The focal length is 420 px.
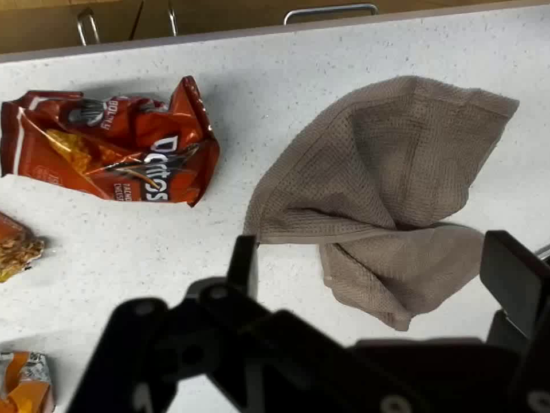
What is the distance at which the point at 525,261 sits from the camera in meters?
0.131

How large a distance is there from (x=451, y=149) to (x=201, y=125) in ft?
0.818

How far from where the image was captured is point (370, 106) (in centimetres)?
35.7

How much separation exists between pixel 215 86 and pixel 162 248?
0.529 ft

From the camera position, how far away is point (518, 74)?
384 mm

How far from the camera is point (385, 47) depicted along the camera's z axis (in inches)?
13.49

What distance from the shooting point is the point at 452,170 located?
418 millimetres

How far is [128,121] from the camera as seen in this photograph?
0.928 ft

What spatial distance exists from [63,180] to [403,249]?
31.1 cm

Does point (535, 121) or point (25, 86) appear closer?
point (25, 86)

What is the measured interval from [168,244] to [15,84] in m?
0.175

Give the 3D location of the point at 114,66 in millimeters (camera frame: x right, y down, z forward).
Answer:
(-116, -102, 309)

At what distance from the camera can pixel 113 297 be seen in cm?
41.8

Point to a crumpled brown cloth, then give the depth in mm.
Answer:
[408, 155], 400 mm

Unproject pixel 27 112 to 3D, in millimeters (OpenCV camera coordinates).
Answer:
(-156, -59, 272)

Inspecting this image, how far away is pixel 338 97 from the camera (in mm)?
358

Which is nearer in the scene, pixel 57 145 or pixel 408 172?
pixel 57 145

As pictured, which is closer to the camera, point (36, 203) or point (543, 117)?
point (36, 203)
